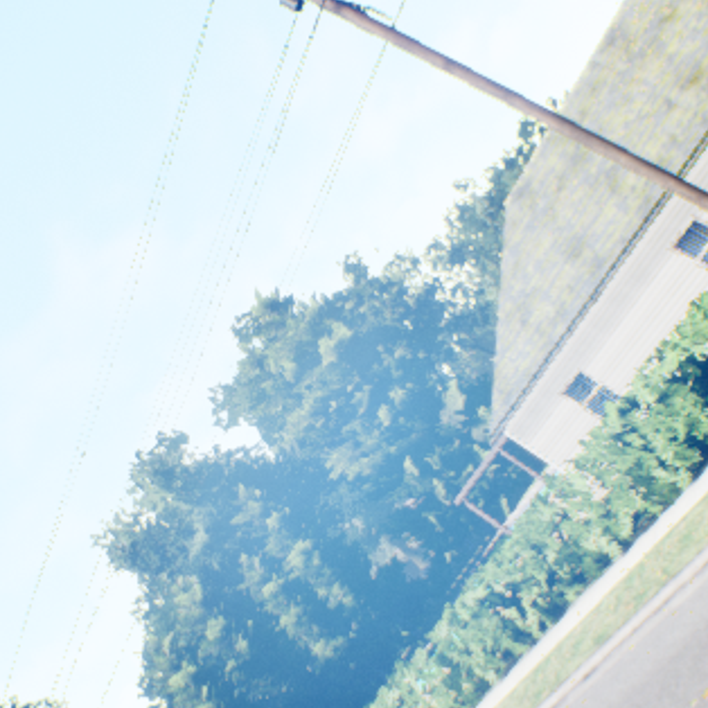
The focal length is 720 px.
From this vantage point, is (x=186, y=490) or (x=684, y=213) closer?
(x=684, y=213)

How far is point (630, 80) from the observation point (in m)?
22.9

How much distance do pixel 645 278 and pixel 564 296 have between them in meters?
2.30

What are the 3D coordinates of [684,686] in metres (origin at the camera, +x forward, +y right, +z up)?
(7.67, 3.44, -3.53)

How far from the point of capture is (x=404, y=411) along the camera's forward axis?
53.3m

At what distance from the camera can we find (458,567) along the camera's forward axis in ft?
200

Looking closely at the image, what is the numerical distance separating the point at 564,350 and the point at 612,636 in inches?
504

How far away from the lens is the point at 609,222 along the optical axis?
856 inches

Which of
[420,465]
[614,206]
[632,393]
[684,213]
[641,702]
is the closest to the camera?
[641,702]

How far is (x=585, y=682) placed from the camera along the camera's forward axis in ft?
35.0

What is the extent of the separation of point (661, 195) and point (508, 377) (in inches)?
267

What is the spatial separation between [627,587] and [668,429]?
3197 millimetres

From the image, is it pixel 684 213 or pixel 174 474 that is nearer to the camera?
pixel 684 213

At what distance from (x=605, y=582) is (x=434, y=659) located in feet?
15.5

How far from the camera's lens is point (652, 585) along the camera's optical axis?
1064 cm

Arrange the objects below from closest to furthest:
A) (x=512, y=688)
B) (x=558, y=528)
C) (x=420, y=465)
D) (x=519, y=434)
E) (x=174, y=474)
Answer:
(x=512, y=688)
(x=558, y=528)
(x=519, y=434)
(x=420, y=465)
(x=174, y=474)

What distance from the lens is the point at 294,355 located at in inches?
2210

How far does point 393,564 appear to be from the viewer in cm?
5038

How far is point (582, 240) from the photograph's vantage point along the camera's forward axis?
2261cm

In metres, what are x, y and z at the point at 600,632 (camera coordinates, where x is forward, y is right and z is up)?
(11.26, 3.78, -4.37)

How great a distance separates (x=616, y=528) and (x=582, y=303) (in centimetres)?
970

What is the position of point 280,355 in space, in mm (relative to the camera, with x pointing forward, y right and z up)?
(54494, -5726, -354)

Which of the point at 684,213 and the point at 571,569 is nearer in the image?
the point at 571,569
